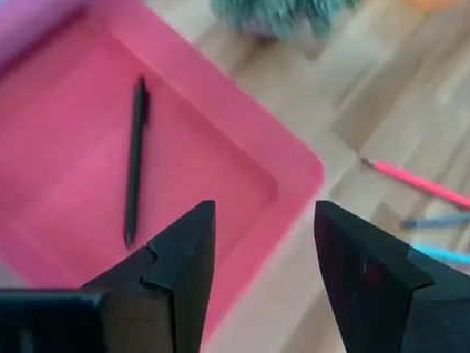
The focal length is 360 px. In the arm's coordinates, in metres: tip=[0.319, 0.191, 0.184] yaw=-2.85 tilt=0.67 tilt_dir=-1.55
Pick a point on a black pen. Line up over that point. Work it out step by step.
Black pen: at (134, 158)
Going straight down, the gripper lands at: (201, 247)
Error right in the image ≈ -0.059 m
Error up in the image ≈ 0.070 m
Image right, in the arm's axes = (cos(yaw), sin(yaw)) = (cos(-2.85), sin(-2.85)) = (-0.958, -0.287)
Image up, in the arm's axes = (-sin(yaw), cos(yaw)) = (0.287, -0.958)
Move = error right * image right + error up * image up = -0.059 * (-0.958, -0.287) + 0.070 * (0.287, -0.958) = (0.077, -0.050) m
Target = tip + move = (0.319, 0.191) + (0.077, -0.050) = (0.396, 0.141) m
Length of the move = sqrt(0.077^2 + (-0.050)^2) = 0.092 m
Lined up before the move (within 0.02 m)? 0.092 >= 0.02, so no
